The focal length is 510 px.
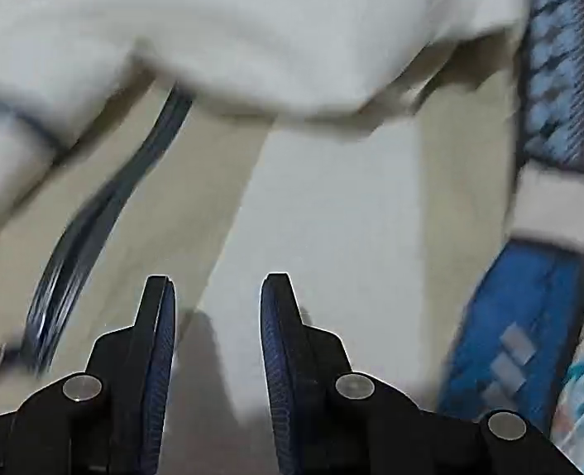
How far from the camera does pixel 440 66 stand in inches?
6.98

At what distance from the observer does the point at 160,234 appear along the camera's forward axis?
6.10 inches

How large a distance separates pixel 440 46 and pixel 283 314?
0.412 ft

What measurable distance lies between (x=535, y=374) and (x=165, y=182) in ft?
0.461

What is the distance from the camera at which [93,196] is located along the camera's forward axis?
15.9 centimetres

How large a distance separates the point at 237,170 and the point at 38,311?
0.264ft

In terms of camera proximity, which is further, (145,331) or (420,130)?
(420,130)

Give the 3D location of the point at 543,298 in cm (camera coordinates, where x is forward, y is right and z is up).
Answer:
(16.0, 8.7, -2.3)

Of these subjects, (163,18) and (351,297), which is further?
(163,18)

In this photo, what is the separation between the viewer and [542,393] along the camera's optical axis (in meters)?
0.148

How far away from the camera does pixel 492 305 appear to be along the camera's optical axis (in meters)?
0.159

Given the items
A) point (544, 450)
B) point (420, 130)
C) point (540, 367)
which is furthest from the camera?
point (420, 130)

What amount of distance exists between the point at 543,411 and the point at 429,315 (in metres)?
0.053

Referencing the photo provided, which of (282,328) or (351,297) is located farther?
(351,297)

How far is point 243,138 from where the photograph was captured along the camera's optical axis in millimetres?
178

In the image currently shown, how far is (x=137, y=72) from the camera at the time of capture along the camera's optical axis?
0.192 metres

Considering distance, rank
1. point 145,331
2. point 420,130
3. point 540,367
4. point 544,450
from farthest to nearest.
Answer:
point 420,130, point 540,367, point 145,331, point 544,450

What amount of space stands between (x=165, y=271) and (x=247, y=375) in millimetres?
40

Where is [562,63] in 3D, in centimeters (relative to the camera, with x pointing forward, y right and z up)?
(18.3, 11.7, 6.7)

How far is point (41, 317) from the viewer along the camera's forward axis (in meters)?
0.135

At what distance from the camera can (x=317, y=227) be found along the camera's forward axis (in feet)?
0.533

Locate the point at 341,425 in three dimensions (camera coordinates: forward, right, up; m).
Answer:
(0.078, 0.009, -0.030)

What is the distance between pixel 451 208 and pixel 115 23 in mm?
149
